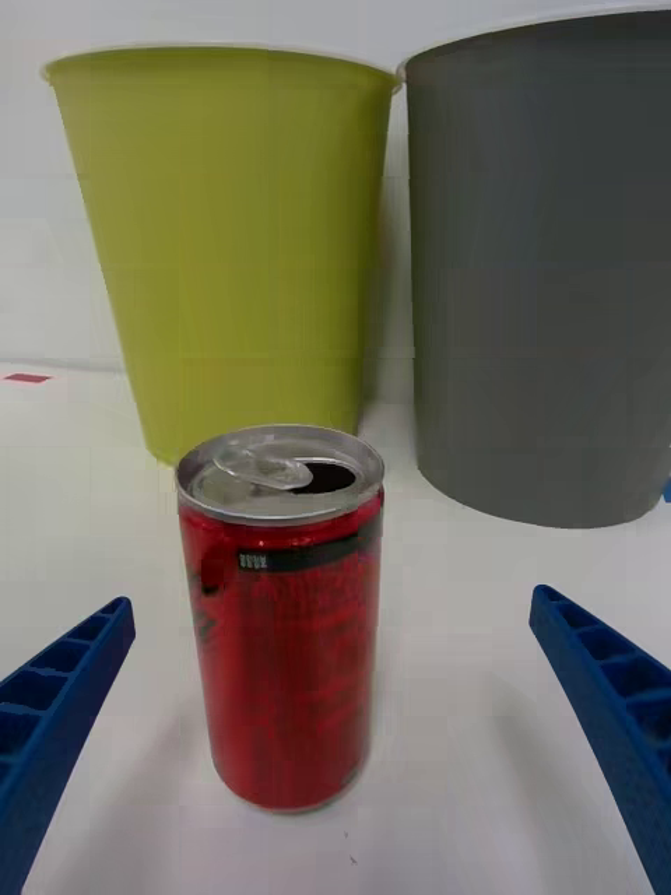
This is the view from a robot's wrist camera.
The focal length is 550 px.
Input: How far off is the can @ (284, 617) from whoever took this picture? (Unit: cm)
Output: Approx. 12.7 centimeters.
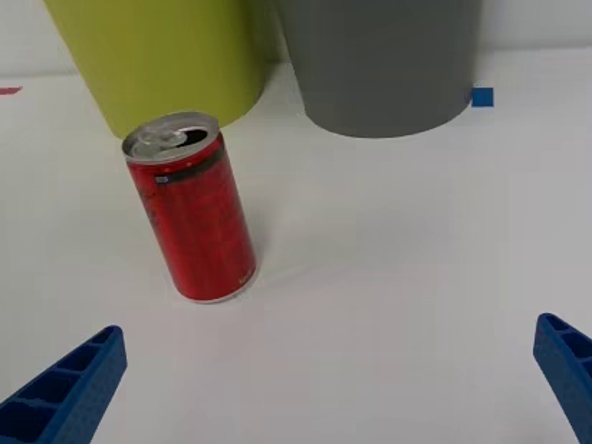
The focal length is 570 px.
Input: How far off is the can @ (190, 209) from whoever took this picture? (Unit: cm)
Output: Approx. 29.5 centimeters.
